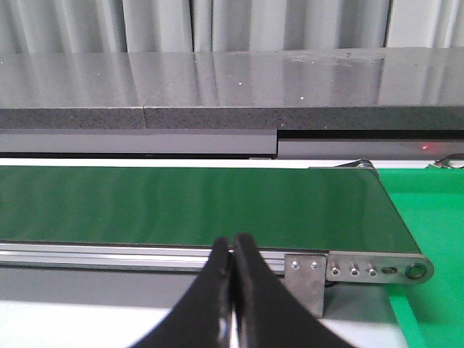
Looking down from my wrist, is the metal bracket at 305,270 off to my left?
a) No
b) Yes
a
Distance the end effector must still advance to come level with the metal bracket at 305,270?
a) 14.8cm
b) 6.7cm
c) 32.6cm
a
